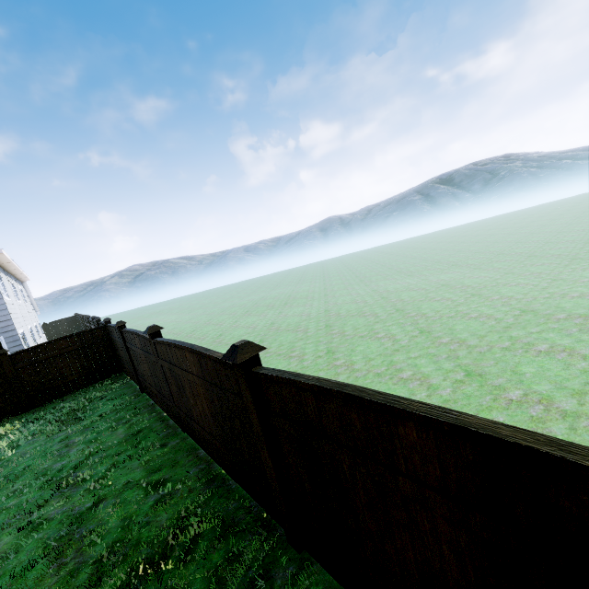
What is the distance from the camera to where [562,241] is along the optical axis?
15781mm

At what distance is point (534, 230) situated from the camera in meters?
22.3

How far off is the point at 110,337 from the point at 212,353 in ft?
32.9

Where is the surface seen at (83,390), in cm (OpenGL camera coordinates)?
(-767, -349, -1070)

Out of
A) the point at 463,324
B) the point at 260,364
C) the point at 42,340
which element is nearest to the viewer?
the point at 260,364

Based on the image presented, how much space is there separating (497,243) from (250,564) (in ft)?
78.8

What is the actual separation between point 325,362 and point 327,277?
774 inches

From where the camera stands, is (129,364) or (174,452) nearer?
(174,452)

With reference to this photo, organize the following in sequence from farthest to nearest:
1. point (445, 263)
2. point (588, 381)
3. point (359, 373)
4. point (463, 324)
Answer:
point (445, 263) > point (463, 324) > point (359, 373) > point (588, 381)

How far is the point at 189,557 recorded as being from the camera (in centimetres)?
323

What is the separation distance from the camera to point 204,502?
13.1 feet

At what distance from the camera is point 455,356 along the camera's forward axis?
6105 millimetres

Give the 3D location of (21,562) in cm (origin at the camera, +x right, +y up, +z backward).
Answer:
(-348, -342, -376)

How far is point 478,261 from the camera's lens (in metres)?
16.3

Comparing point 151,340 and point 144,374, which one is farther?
point 144,374

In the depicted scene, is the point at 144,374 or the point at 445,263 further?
the point at 445,263

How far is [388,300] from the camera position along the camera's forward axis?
39.9 feet

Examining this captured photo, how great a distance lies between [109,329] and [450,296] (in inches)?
488

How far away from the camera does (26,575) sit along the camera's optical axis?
359cm

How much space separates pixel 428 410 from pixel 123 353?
421 inches

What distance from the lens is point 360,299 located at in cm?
1372

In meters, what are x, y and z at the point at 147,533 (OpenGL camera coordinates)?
(-1.86, -3.03, -3.74)

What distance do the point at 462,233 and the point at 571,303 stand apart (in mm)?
31386
